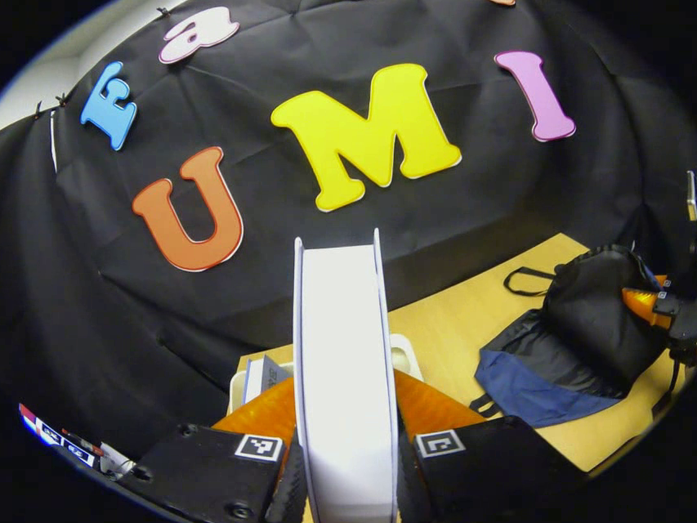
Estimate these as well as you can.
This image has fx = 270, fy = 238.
- the point at 188,150/the point at 373,288 farther from lens: the point at 188,150
- the point at 128,216 depth: 49 cm
- the point at 254,192 observed depth: 50 cm
- greater camera distance (the point at 144,261, the point at 513,130): the point at 144,261
